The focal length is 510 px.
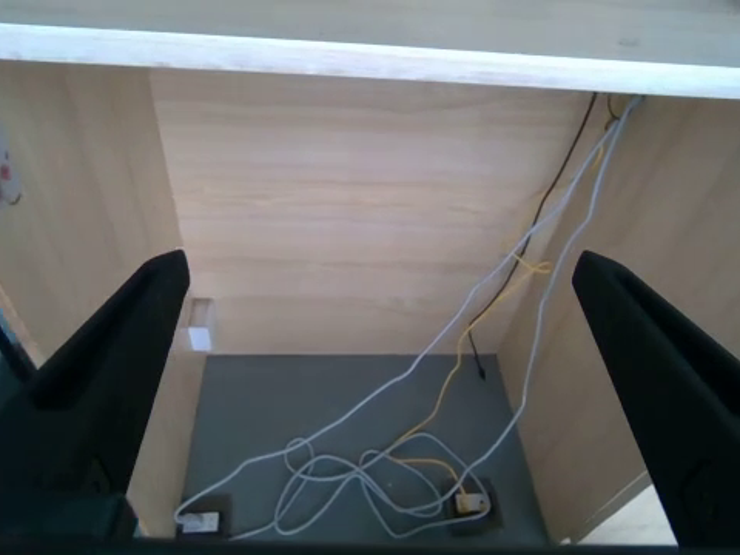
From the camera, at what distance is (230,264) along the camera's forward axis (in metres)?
1.040

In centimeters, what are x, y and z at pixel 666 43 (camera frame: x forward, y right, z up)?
(29.9, 16.7, 13.1)

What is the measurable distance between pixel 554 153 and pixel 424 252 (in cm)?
30.7

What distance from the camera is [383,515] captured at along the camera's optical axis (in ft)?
3.465

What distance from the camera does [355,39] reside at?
10.02 inches

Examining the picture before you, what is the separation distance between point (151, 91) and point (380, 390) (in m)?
0.806

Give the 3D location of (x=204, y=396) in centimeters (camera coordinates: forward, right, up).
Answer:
(116.8, -38.5, -27.8)

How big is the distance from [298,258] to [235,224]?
14.8cm

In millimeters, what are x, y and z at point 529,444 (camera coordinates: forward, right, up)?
(1162, 356, -376)

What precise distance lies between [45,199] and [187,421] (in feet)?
2.389

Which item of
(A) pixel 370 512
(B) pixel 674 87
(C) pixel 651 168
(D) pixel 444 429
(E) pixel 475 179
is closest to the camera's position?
(B) pixel 674 87

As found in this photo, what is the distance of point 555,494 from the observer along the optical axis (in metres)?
1.049

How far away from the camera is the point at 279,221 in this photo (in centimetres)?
97.3

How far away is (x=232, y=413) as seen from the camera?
115.3 centimetres

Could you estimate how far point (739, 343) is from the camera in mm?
642

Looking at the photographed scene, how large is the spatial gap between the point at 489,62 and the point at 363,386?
1.046 metres

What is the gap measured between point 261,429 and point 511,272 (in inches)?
25.71

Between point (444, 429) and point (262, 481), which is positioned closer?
point (262, 481)

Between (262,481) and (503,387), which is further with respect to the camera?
(503,387)

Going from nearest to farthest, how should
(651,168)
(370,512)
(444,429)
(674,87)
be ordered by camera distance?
1. (674,87)
2. (651,168)
3. (370,512)
4. (444,429)

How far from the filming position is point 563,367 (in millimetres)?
1024

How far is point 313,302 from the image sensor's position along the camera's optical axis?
1149mm
